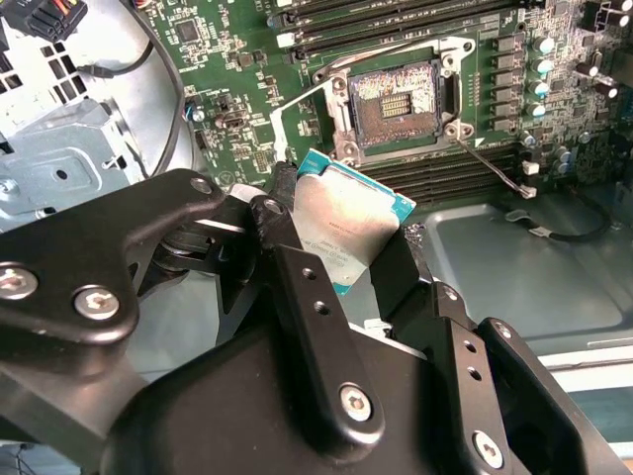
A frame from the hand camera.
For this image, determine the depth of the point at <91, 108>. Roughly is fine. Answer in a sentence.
The camera is separated from the point at <91, 108> by 0.21 metres.

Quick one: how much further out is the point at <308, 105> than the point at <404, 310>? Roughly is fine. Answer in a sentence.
Along the optical axis, the point at <308, 105> is offset behind the point at <404, 310> by 0.14 metres.

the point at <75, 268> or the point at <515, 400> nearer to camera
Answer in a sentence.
Comparing how far the point at <75, 268> and the point at <515, 400> are from the camera, the nearer is the point at <75, 268>.

